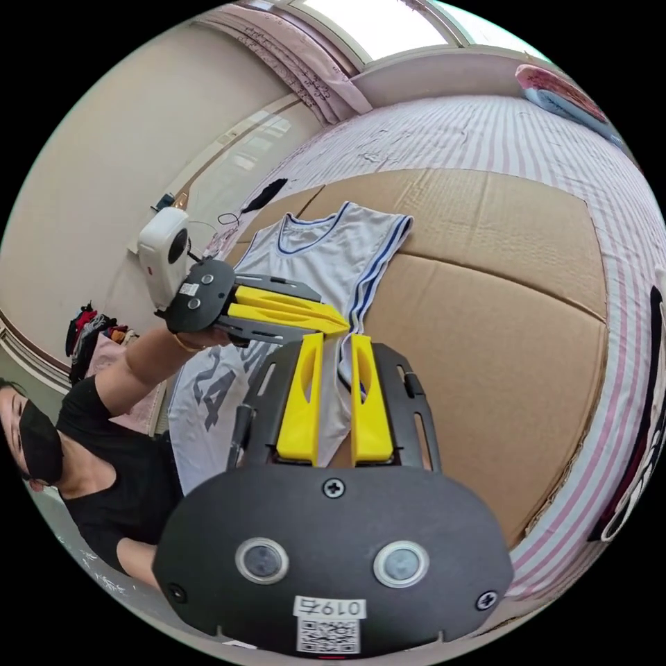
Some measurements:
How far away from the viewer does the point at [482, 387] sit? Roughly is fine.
138 millimetres
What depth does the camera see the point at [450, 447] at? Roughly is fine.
134 millimetres
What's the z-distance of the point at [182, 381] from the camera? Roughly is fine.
504 millimetres
